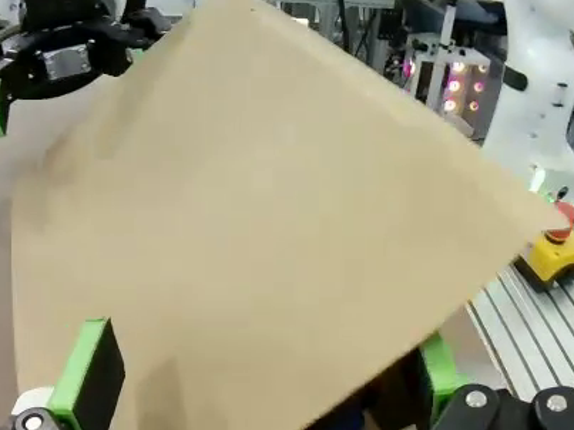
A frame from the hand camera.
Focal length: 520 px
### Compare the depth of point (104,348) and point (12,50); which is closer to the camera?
Point (104,348)

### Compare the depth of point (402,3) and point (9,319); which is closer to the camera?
Point (9,319)

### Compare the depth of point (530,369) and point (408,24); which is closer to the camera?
Point (530,369)

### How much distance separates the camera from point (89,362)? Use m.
Roughly 0.119m

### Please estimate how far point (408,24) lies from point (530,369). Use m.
Roughly 2.208m

